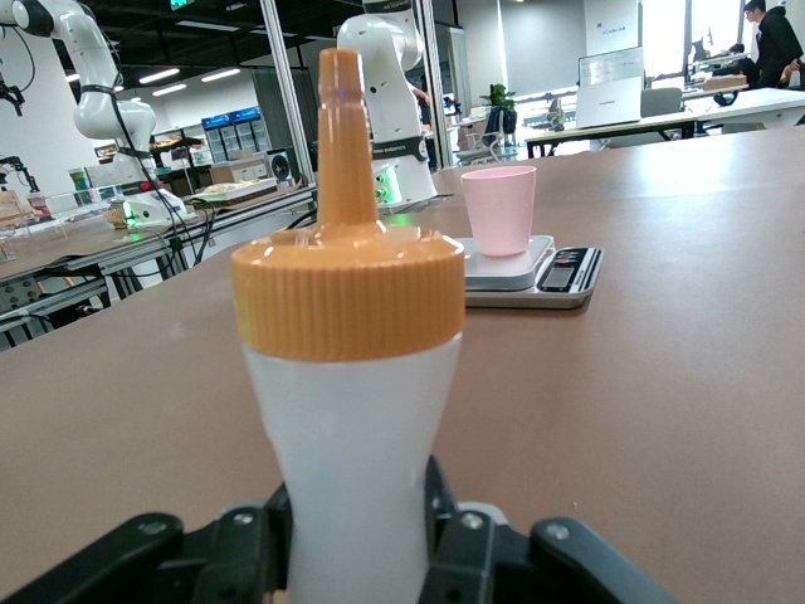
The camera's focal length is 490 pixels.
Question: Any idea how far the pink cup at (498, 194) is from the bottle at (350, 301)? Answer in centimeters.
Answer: About 41.7 cm.

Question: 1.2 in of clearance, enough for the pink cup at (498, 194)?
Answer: no

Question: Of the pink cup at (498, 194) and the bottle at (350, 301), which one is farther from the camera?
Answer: The pink cup sits farther back.

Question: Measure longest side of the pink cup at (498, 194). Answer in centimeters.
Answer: Probably 9.9 cm.

